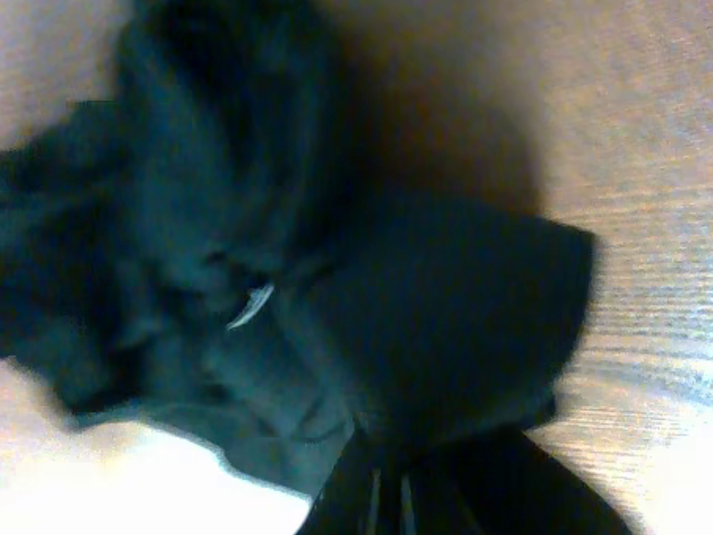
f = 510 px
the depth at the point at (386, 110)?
7.6 inches
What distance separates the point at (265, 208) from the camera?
6.7 inches
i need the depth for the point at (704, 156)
5.6 inches
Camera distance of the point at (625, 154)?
6.1 inches
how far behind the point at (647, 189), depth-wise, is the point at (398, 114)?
1.5 inches
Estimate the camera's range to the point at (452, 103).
7.1 inches
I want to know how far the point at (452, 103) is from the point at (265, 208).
3.0 inches
